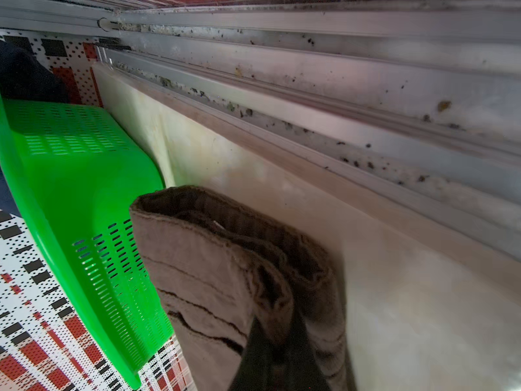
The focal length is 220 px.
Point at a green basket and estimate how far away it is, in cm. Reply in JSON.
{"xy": [77, 170], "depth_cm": 18.2}
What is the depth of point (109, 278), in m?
0.216
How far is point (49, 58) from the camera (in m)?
0.311
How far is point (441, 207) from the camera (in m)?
0.075
